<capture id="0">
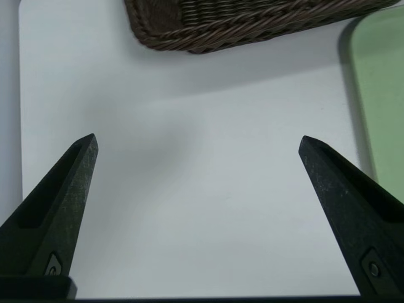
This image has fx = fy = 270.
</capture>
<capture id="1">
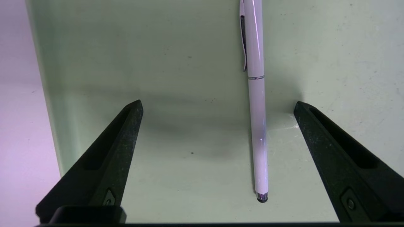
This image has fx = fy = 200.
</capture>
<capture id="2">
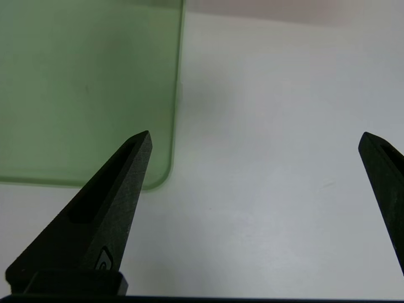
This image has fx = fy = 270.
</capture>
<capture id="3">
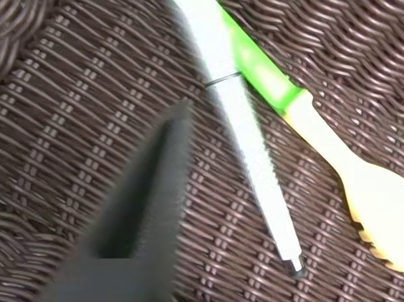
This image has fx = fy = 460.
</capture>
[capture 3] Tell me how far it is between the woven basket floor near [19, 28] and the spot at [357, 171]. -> 0.157 metres
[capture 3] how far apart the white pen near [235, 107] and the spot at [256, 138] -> 0.017 metres
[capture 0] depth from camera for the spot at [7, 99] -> 0.353 metres
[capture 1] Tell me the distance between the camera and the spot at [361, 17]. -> 0.107 metres
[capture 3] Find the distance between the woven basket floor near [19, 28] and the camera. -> 0.191 metres
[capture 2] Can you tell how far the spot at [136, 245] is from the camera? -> 0.342 metres
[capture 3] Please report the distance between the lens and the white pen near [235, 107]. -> 0.196 metres
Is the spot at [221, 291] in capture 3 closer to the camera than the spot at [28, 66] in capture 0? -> yes
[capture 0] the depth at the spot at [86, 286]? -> 0.324 metres
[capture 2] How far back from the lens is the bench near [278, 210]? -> 0.339 metres
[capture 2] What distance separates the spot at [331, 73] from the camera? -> 0.340 metres
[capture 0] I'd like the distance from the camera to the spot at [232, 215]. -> 0.304 metres
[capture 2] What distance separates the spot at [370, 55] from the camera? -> 0.339 metres
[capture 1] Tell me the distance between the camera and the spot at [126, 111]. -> 0.106 metres
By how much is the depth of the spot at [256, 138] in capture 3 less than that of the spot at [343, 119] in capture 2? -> 0.139 metres
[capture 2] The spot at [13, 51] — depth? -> 0.346 metres
